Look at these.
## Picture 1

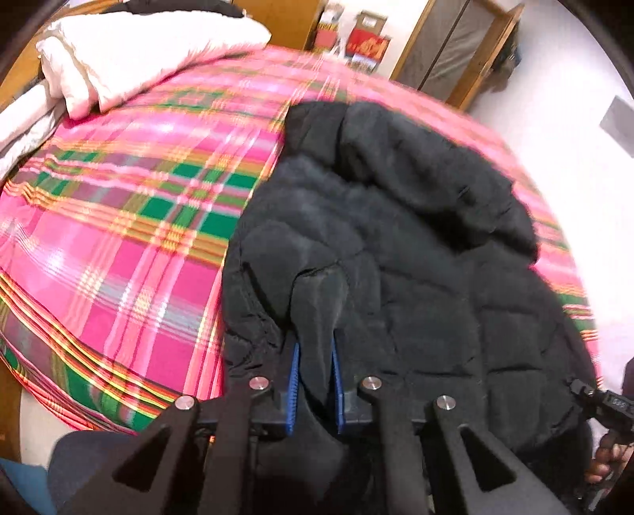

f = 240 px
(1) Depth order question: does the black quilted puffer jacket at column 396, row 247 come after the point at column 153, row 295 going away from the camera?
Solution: Yes.
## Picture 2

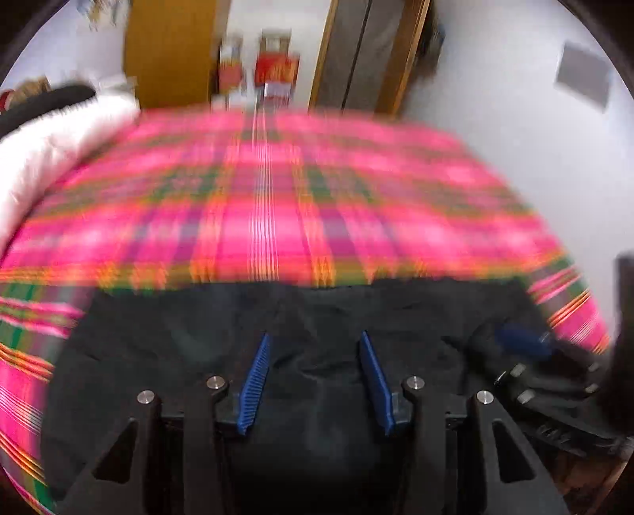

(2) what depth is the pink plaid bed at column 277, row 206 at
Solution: From the viewpoint of this photo, the pink plaid bed at column 277, row 206 is 35.3 cm away.
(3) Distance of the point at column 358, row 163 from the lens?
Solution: The range from the camera to the point at column 358, row 163 is 51.9 cm.
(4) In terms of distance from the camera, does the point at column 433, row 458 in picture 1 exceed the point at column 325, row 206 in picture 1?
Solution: No.
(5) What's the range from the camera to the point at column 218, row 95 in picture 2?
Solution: The point at column 218, row 95 in picture 2 has a depth from the camera of 161.0 cm.
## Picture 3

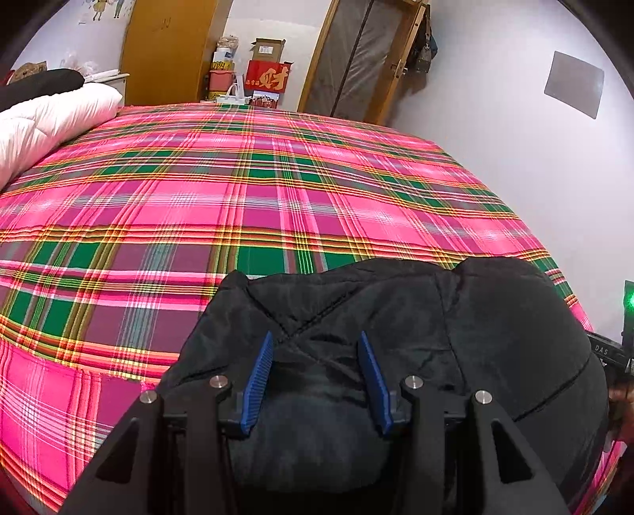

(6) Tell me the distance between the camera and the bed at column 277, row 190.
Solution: In camera coordinates, the bed at column 277, row 190 has a depth of 32.7 cm.
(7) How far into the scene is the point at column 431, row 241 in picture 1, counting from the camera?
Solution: The distance between the lens and the point at column 431, row 241 in picture 1 is 25.6 cm.
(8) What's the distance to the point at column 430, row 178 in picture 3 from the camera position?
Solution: From where the picture was taken, the point at column 430, row 178 in picture 3 is about 54.2 cm away.
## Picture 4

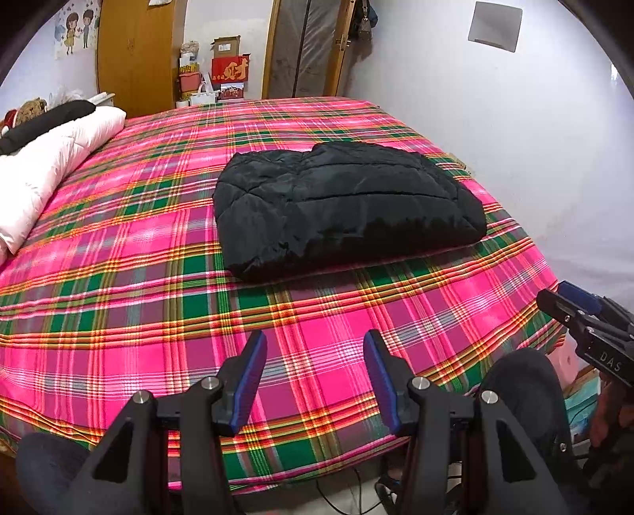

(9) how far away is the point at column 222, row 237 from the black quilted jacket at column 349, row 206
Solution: A straight line from the black quilted jacket at column 349, row 206 to the point at column 222, row 237 would be 17.0 cm long.
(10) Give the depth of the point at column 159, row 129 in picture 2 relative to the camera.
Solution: The distance from the camera to the point at column 159, row 129 in picture 2 is 56.4 cm.
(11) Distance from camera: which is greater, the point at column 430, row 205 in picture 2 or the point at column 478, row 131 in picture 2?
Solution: Between the point at column 430, row 205 in picture 2 and the point at column 478, row 131 in picture 2, the more distant from the lens is the point at column 478, row 131 in picture 2.
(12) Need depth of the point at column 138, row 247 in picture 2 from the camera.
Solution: The point at column 138, row 247 in picture 2 is at a depth of 25.5 cm.
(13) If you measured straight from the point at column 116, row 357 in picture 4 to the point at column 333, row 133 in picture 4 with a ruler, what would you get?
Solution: The direct distance between the point at column 116, row 357 in picture 4 and the point at column 333, row 133 in picture 4 works out to 85.9 cm.
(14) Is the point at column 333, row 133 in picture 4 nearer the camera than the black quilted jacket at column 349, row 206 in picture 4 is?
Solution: No.
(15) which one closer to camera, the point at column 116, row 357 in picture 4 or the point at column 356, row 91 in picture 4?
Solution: The point at column 116, row 357 in picture 4 and the point at column 356, row 91 in picture 4 differ in depth, and the closer of them is the point at column 116, row 357 in picture 4.
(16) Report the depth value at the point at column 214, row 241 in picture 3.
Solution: The point at column 214, row 241 in picture 3 lies at roughly 22.6 cm from the camera.
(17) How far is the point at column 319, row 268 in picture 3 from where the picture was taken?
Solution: In camera coordinates, the point at column 319, row 268 in picture 3 has a depth of 23.5 cm.
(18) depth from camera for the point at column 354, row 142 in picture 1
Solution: Looking through the camera, the point at column 354, row 142 in picture 1 is about 26.7 cm away.
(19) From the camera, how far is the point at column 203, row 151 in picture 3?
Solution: The camera sees the point at column 203, row 151 in picture 3 at a depth of 39.0 cm.
